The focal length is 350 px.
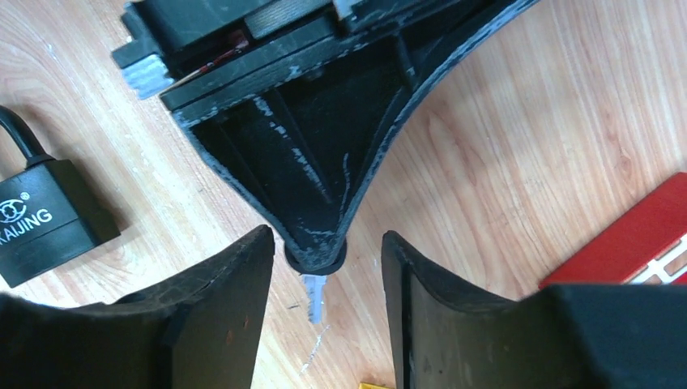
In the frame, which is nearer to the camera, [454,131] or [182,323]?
[182,323]

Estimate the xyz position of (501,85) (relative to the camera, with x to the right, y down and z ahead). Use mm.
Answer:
(82, -55, 176)

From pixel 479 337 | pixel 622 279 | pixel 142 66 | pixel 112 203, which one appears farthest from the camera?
pixel 112 203

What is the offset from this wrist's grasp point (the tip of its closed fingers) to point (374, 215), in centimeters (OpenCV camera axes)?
(2.5, -0.5, 4.5)

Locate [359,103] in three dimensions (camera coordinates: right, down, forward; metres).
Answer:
(0.006, -0.026, 0.103)

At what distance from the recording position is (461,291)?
0.258 ft

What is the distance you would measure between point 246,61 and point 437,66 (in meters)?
0.05

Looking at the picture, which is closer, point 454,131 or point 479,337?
point 479,337

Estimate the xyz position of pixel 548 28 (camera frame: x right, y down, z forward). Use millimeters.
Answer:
(103, -81, 170)

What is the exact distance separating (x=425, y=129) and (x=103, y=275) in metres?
0.20

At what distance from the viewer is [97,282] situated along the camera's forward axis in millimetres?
204

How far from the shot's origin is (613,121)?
0.18m

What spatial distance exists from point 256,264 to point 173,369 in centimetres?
5.5

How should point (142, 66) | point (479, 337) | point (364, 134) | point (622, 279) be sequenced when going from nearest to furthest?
1. point (479, 337)
2. point (142, 66)
3. point (364, 134)
4. point (622, 279)

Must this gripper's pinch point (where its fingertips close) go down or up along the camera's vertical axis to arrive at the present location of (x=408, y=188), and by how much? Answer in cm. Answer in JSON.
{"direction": "up", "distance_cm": 2.0}

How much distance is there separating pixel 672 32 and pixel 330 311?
0.753 ft

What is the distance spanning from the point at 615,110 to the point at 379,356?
19.2cm

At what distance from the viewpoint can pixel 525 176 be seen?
188mm

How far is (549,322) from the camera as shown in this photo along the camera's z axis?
3.3 cm

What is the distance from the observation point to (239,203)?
0.19m

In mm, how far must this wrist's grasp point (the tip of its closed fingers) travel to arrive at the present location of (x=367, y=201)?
49

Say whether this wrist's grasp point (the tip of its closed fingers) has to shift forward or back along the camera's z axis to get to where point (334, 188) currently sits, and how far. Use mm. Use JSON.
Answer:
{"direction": "back", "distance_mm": 28}

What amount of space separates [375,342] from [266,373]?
0.07 meters

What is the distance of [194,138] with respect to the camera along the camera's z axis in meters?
0.10

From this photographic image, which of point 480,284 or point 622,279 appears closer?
point 622,279

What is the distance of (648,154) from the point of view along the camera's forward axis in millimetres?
185

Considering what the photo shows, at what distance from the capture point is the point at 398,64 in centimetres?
9.3
